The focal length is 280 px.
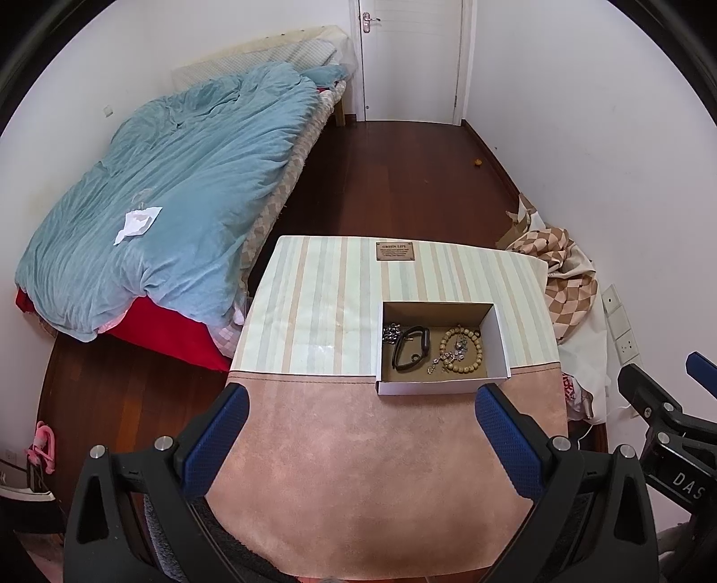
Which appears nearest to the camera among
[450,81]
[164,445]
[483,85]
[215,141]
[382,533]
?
[164,445]

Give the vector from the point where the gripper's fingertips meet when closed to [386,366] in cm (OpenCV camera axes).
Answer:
(3.9, 5.9, 28.2)

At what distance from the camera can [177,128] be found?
1.13 metres

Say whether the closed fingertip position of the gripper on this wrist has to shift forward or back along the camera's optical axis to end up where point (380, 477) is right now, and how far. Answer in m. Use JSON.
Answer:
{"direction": "forward", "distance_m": 0.193}

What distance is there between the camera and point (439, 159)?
5.274 ft

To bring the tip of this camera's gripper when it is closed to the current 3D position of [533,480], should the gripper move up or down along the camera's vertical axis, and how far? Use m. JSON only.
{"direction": "down", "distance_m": 0.018}

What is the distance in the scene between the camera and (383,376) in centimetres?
40.3

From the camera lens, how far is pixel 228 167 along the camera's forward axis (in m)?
0.54

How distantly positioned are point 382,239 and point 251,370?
1.182 ft

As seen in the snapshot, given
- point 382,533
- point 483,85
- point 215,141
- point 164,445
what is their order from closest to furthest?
point 164,445
point 382,533
point 215,141
point 483,85

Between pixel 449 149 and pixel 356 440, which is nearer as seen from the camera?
pixel 356 440

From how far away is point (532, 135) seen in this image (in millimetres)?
997

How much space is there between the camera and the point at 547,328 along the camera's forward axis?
0.43 metres

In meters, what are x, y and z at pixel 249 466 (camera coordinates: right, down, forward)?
(-0.164, 0.239, 0.331)

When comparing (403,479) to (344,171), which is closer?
(403,479)

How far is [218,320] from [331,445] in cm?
31.7

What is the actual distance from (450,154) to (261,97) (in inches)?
50.84

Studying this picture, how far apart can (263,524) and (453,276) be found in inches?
21.02

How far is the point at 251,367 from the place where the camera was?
0.42 m

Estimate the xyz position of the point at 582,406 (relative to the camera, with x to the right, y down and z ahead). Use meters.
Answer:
(0.675, 0.310, 0.588)

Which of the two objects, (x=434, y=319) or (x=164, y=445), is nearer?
(x=164, y=445)

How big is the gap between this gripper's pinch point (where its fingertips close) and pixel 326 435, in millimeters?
279

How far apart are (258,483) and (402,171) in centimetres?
164.7

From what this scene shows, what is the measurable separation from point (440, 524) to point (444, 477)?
0.238ft

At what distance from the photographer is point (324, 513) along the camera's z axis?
0.971 feet

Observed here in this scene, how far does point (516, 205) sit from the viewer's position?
1.31 meters

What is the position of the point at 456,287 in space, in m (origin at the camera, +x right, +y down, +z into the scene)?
(0.179, -0.032, 0.488)
